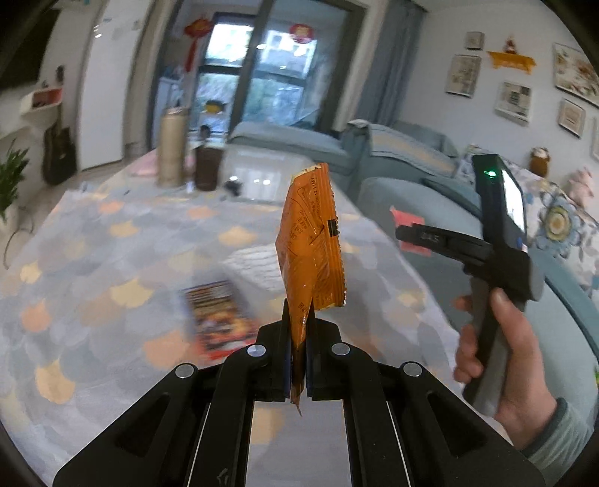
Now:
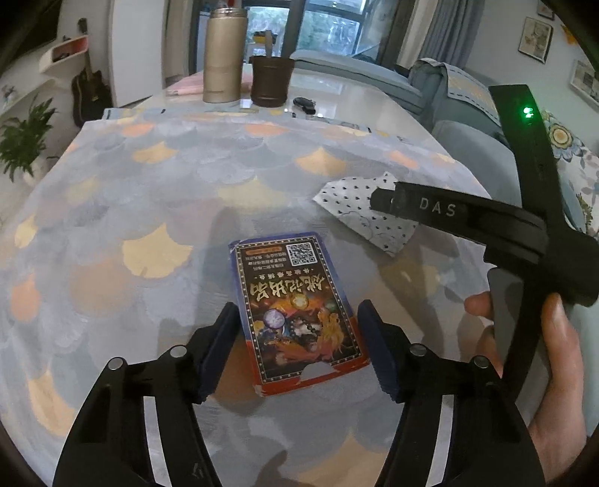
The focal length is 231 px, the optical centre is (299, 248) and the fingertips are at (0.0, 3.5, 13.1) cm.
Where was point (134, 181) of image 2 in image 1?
[114, 248]
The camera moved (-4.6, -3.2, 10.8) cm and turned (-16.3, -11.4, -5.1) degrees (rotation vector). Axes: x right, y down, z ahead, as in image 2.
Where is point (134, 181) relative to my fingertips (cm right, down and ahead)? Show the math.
Same point in image 1: (114, 248)
Lens distortion: too large to triangulate
Estimated depth ≈ 17.8 cm
Right of the camera ≈ -16.2 cm
Down from the camera ≈ -6.6 cm
Offset = (right, down, depth) - fingertips = (-16.2, -6.6, 17.8) - (0.0, 3.5, 13.1) = (-16.2, -10.1, 4.7) cm
Is that point where the fingertips would close? no
